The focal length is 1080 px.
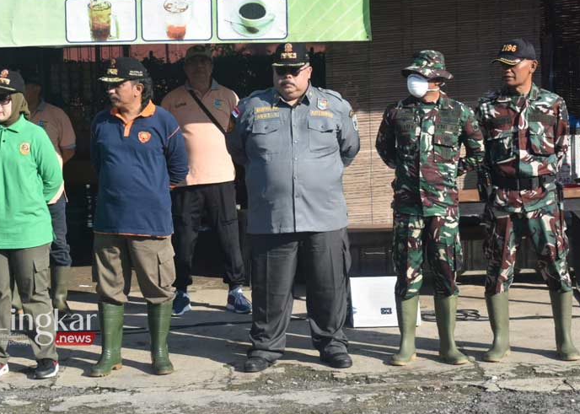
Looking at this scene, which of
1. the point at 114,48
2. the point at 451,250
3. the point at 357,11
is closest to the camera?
the point at 451,250

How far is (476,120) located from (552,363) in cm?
157

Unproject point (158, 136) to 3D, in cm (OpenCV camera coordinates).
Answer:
(-81, -43, 662)

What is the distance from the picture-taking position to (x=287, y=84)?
21.7 ft

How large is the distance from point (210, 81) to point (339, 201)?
215 centimetres

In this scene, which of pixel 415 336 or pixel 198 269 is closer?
pixel 415 336

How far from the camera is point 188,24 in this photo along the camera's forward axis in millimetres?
7839

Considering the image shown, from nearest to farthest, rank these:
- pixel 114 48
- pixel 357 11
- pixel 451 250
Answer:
pixel 451 250
pixel 357 11
pixel 114 48

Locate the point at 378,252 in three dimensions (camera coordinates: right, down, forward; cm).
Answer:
(74, 38, 908)

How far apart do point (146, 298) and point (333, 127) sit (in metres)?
1.57

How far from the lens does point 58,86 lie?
32.4ft

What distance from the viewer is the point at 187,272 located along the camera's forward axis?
328 inches

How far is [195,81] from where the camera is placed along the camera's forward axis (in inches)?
330

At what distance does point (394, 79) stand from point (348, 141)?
2.49m

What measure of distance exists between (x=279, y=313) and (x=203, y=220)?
324cm

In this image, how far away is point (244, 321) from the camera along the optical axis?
26.5 ft

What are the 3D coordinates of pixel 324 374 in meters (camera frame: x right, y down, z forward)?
(0.21, 1.02, 6.56)

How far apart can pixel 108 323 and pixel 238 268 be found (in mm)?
1944

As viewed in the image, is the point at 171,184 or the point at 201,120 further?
the point at 201,120

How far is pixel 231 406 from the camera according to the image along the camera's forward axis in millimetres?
5976

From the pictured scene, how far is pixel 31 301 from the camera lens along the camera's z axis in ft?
21.6

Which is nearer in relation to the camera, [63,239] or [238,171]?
[63,239]

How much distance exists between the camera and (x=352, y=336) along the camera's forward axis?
297 inches
